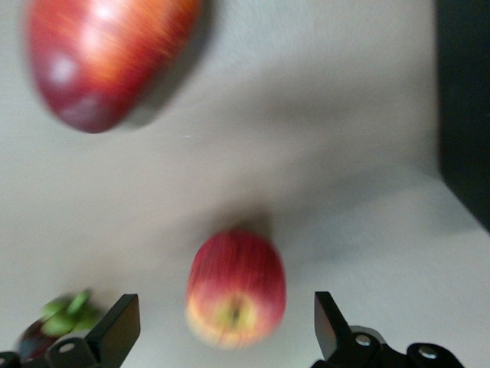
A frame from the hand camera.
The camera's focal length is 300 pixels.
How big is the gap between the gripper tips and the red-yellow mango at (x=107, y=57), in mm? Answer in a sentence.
The gap is 135 mm.
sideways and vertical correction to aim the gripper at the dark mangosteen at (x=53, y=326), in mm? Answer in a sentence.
Shift it 154 mm left and 63 mm down.
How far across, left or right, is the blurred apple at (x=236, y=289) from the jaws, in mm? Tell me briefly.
4 mm right.
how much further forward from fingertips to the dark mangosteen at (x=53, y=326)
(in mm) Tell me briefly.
79 mm or so.
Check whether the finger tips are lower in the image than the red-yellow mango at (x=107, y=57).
Yes.
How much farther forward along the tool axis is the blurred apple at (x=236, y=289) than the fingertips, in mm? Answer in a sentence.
It's 16 mm.
